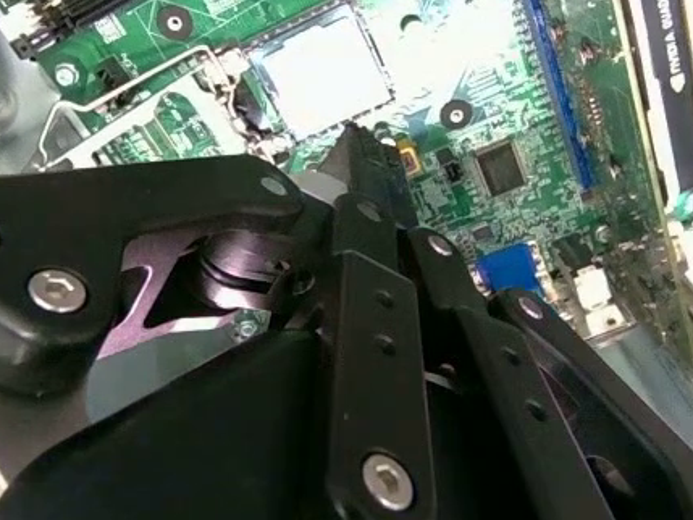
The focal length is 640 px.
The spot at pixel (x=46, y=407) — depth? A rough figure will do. Roughly 72mm.
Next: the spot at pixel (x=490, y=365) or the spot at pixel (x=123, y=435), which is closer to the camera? The spot at pixel (x=123, y=435) is nearer the lens.
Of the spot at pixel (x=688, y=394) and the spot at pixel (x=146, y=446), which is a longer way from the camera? The spot at pixel (x=688, y=394) sits farther back.
